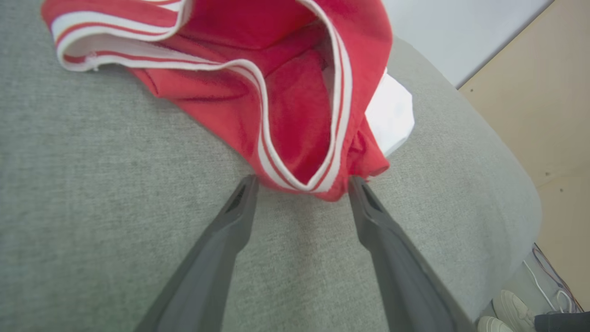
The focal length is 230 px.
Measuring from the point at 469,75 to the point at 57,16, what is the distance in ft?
4.58

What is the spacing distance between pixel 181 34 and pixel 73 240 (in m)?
0.11

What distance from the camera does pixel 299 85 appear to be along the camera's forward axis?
129 mm

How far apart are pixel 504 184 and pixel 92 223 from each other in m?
0.45

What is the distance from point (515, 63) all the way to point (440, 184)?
3.787 feet

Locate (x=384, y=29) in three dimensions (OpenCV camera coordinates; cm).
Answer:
(4.5, -7.6, 11.3)

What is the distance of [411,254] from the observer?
69mm

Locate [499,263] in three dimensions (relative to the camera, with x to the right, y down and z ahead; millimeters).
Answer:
(205, 89, 216)

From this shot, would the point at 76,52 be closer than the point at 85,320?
No

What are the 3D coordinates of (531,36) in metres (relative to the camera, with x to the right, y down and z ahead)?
(0.927, -0.553, 0.818)

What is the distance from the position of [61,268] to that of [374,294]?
14.8 centimetres

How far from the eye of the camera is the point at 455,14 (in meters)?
0.73

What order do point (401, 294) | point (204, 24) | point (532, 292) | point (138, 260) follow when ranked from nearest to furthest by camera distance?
point (401, 294), point (138, 260), point (204, 24), point (532, 292)

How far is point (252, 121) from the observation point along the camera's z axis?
0.13 metres

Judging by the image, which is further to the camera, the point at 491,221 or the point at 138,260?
the point at 491,221

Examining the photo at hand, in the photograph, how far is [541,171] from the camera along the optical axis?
856 mm

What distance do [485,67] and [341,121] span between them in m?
1.36

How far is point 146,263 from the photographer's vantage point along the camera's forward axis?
0.287 feet

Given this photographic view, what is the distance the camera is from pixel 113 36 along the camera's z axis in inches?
3.95

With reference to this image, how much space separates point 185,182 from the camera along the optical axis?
0.11 metres

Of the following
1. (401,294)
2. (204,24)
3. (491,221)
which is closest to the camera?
(401,294)

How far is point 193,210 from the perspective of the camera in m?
0.10

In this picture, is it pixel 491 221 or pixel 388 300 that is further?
pixel 491 221
